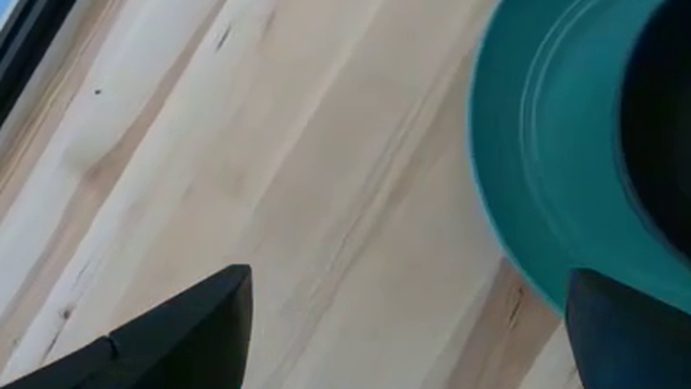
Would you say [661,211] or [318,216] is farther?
[318,216]

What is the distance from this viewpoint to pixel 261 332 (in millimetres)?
343

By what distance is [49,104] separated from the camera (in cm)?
38.9

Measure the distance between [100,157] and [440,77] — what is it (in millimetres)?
221

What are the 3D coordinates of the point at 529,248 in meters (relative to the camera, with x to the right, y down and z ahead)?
(0.093, 0.028, 0.289)

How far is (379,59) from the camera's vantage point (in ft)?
1.12

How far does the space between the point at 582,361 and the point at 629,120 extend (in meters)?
0.17

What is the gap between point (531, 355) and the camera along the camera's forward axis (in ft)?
1.01

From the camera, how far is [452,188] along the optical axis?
12.75 inches

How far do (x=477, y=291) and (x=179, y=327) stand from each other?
0.848 feet

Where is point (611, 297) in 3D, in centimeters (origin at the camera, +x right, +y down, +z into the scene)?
(4.3, 1.6, 9.0)

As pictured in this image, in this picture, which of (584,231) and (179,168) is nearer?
(584,231)

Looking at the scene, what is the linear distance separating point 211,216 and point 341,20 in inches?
5.61

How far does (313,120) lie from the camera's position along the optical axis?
0.35 m

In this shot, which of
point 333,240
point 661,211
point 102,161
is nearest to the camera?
point 661,211

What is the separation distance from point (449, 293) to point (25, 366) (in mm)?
275

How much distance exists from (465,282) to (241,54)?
0.19 m

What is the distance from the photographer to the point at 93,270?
372 mm

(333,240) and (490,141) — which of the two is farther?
(333,240)

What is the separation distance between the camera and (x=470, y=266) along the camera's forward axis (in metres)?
0.32

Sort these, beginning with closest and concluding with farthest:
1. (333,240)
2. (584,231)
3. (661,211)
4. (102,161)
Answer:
1. (661,211)
2. (584,231)
3. (333,240)
4. (102,161)

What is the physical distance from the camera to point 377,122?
13.28 inches

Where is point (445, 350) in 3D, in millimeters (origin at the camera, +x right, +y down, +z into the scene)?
(55, 86, 317)
